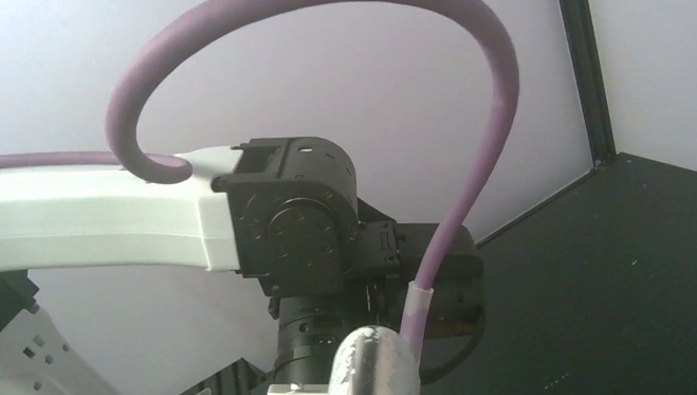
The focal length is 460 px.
The distance between the lens and point x=47, y=113 is 21.7 inches.
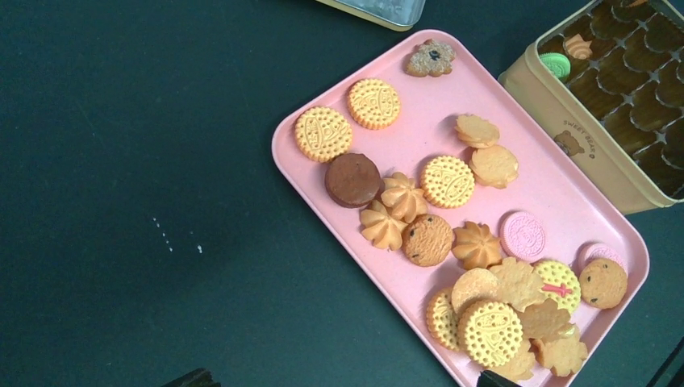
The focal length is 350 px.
The distance between the lens and point x=539, y=68 is 11.9 inches.
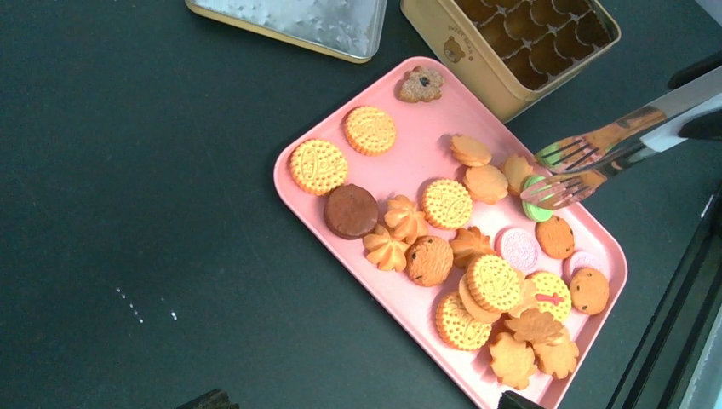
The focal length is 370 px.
The distance between the lens and point x=424, y=173 is 13.6 inches.
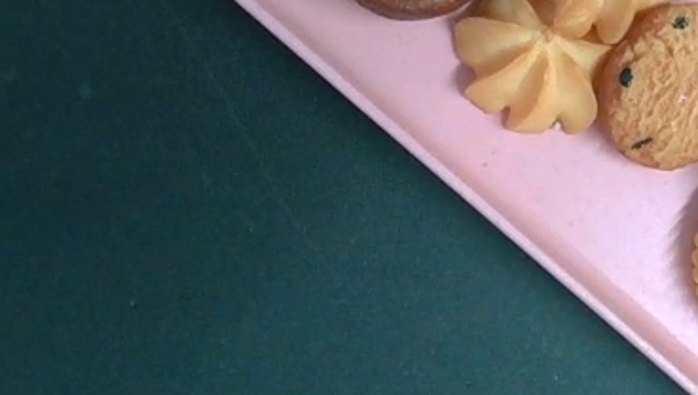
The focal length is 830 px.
The distance between the lens and point x=393, y=240 is 8.3 inches.
